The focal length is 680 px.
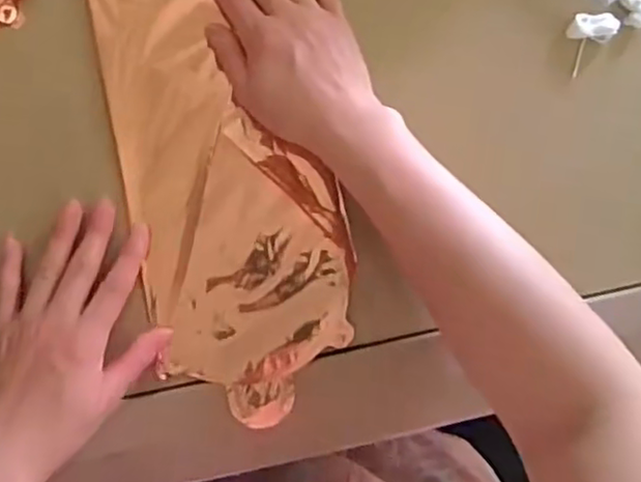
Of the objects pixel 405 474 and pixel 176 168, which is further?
pixel 405 474

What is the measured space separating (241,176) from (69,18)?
0.155m

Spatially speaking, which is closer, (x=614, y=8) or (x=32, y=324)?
(x=32, y=324)

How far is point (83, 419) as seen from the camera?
39.2 cm

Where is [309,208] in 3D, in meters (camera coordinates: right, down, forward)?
(-0.008, -0.022, 0.439)

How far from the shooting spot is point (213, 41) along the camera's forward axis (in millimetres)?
433

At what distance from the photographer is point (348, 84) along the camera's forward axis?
410mm

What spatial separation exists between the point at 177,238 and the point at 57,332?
0.092 meters

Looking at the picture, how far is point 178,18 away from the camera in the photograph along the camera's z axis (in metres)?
0.433

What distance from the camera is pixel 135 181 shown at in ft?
1.410

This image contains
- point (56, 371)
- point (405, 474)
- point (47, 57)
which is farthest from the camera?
point (405, 474)

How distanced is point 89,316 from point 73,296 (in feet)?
0.052

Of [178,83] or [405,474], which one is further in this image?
[405,474]

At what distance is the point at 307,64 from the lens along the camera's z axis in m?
0.403

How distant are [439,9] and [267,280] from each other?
0.217 m

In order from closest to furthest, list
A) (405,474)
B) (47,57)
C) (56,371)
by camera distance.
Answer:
(56,371) → (47,57) → (405,474)

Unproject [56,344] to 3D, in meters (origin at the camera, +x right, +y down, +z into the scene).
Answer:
(-0.154, 0.059, 0.392)

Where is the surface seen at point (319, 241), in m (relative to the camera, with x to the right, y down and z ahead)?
(-0.002, -0.001, 0.440)

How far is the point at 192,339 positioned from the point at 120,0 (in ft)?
0.745

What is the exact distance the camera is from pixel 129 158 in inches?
16.88

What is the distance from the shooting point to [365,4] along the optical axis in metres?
0.450

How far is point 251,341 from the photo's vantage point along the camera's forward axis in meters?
0.438

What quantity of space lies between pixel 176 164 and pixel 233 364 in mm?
133
